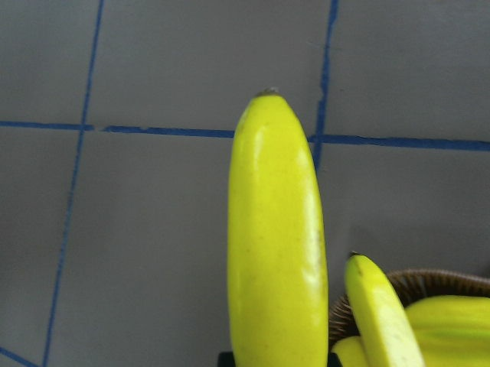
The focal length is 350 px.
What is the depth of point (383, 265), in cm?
37.3
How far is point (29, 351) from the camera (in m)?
0.586
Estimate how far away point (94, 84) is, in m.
0.589
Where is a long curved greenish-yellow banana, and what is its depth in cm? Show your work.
Pixel: (278, 290)
Opposite edges: (228, 228), (322, 228)
Apparent size = 322 - 228 = 94 px
Real size ~ 3.6 cm
Depth = focal length * real size / apparent size = 350 * 3.6 / 94 = 13.4 cm
